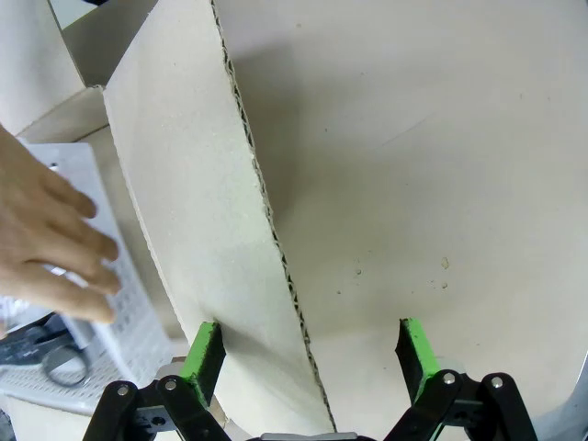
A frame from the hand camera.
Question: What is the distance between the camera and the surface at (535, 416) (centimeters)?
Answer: About 32.2 centimetres.

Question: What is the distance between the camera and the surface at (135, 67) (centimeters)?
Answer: About 11.5 centimetres.

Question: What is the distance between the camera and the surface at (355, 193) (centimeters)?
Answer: About 25.8 centimetres.

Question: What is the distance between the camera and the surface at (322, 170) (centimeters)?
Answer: About 25.5 centimetres.

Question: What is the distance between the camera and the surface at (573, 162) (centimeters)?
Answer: About 22.5 centimetres.

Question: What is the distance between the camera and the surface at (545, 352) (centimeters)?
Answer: About 28.7 centimetres.

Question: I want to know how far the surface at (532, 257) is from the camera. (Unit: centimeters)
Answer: About 25.7 centimetres.

